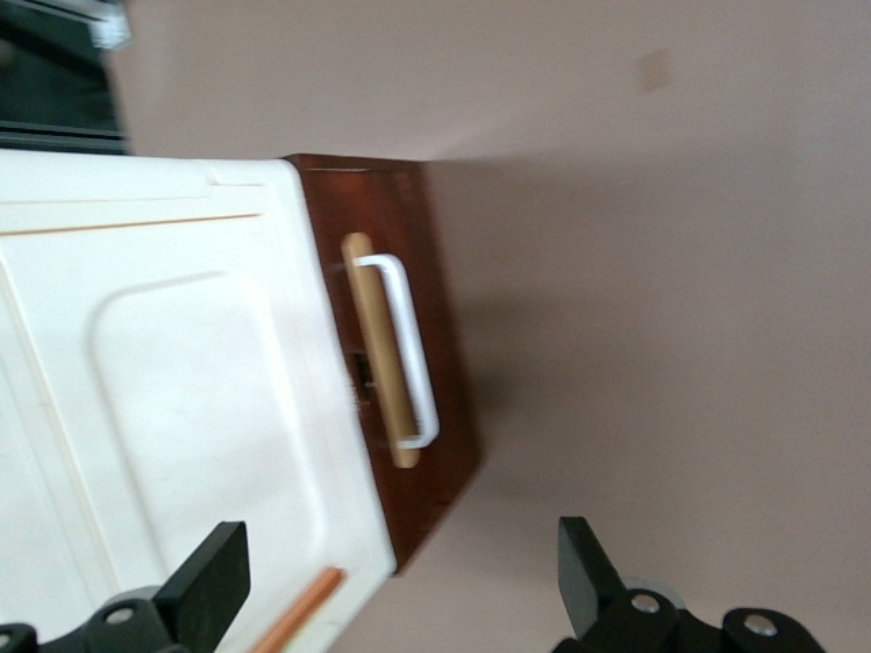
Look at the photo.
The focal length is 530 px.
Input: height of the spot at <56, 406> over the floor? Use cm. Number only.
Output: 38.8
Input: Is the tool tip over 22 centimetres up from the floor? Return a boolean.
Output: true
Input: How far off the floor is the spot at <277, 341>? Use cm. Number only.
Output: 25.4
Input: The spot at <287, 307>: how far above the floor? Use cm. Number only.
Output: 23.6
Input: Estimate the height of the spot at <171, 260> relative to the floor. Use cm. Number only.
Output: 31.0
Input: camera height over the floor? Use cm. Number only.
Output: 50.8
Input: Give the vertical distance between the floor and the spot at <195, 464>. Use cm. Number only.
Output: 33.4
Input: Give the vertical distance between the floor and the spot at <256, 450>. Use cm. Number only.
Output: 29.4
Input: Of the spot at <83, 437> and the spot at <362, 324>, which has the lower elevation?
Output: spot at <362, 324>
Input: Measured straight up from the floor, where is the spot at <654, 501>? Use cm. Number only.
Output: 0.0
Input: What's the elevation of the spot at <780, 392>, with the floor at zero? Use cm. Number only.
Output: 0.0
